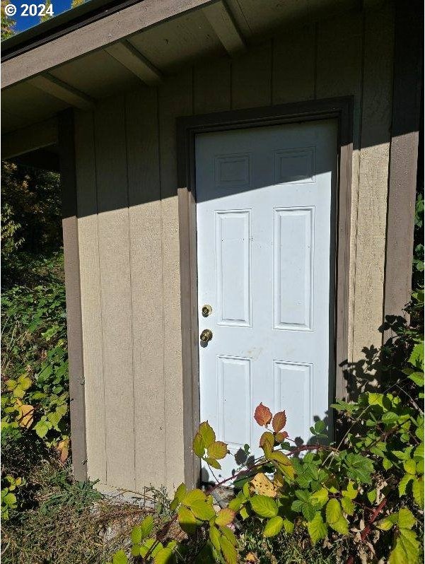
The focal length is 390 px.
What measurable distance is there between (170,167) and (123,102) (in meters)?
0.51

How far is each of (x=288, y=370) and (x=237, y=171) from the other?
118cm

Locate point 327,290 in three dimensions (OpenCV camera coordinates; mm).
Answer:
(628, 48, 2098)

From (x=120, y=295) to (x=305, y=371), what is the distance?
123 centimetres

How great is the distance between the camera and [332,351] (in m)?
2.10

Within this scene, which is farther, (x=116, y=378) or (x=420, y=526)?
(x=116, y=378)

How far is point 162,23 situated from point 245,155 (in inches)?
31.7

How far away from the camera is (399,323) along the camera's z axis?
189 cm

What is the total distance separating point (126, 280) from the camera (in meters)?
2.44

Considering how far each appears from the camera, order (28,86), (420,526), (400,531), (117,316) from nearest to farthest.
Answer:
(400,531) → (420,526) → (28,86) → (117,316)

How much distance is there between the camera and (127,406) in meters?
2.51

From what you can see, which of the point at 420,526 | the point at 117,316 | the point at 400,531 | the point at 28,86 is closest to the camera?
the point at 400,531

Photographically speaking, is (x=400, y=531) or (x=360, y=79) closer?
(x=400, y=531)

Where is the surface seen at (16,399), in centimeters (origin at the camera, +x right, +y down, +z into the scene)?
(-131, 79, 257)

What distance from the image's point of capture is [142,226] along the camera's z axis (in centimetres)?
237

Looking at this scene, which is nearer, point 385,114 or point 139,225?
point 385,114

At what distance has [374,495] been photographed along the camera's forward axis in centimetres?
157

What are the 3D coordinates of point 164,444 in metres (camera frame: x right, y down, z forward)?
(-0.30, 1.03, 2.43)

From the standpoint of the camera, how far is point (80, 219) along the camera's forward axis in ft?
8.27

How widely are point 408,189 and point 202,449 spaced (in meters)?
1.50

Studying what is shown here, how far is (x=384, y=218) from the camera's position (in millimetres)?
1900

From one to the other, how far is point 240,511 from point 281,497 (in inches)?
7.8

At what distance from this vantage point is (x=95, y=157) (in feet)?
8.02
